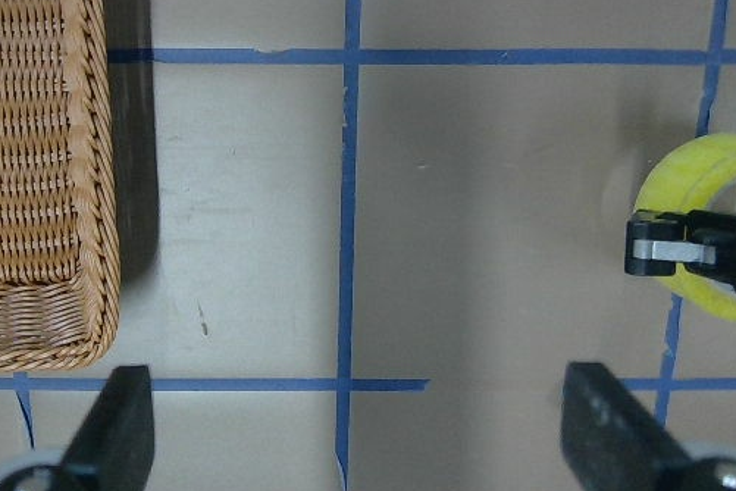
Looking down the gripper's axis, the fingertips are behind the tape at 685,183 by 26cm.
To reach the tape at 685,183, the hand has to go right.
